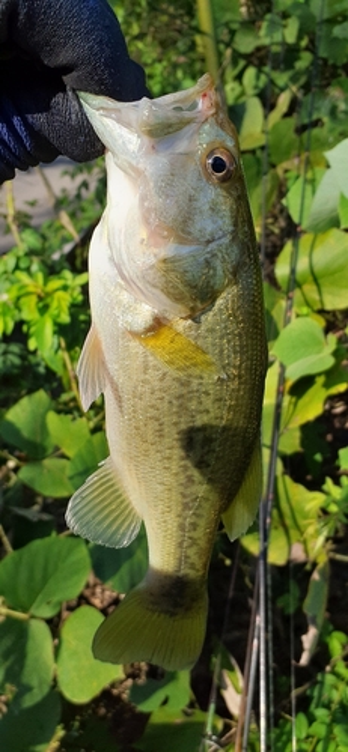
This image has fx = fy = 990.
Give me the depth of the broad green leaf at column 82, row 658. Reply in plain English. The distance between the camera and the broad green leaf at column 82, row 658 comes out to 68.1 centimeters.
